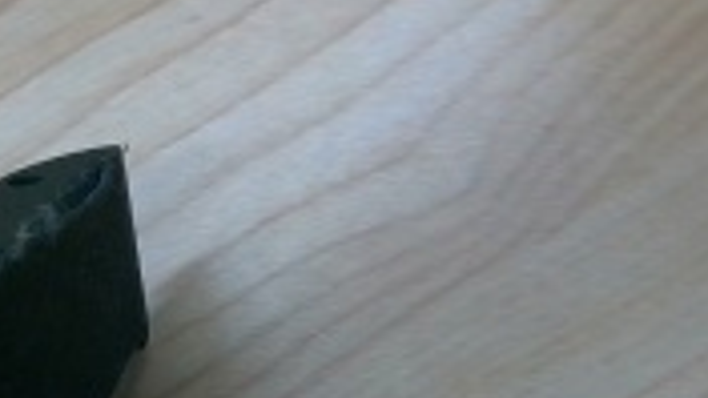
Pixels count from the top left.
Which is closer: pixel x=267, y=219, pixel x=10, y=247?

pixel x=10, y=247

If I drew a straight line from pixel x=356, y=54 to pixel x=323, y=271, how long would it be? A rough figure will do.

0.03 m

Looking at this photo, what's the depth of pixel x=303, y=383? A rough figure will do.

0.09 m

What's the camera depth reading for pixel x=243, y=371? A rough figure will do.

0.10 m

